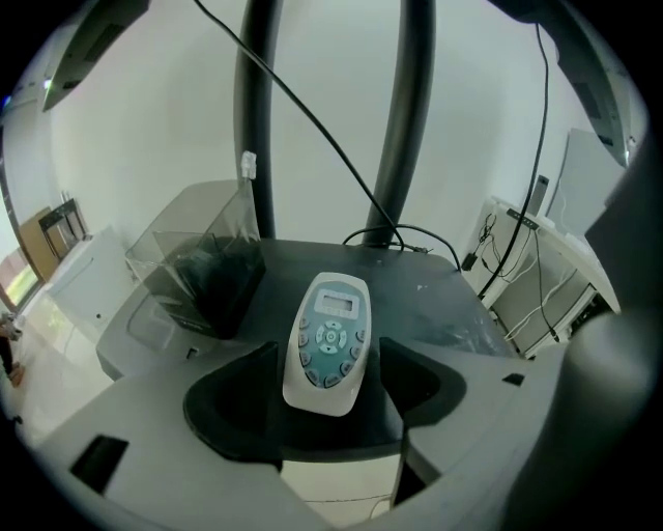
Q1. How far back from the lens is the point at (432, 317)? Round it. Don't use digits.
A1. fourteen centimetres

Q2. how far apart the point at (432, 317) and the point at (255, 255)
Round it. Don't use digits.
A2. twenty centimetres

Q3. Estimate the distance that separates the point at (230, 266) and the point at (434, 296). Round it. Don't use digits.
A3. twenty-two centimetres

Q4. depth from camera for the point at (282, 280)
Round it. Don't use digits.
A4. seventeen centimetres

